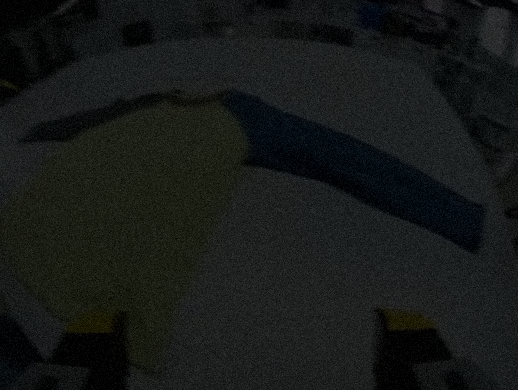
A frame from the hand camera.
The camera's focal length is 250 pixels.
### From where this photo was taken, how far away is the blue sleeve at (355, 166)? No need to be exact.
~28cm

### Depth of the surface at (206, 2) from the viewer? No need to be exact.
~209cm

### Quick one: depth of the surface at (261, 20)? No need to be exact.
~197cm

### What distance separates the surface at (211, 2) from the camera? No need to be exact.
~207cm

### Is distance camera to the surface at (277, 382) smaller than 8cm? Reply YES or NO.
NO

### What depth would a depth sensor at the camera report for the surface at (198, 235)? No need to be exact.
~21cm

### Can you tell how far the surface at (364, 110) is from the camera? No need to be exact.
~40cm

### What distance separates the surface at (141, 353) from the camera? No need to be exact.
~13cm

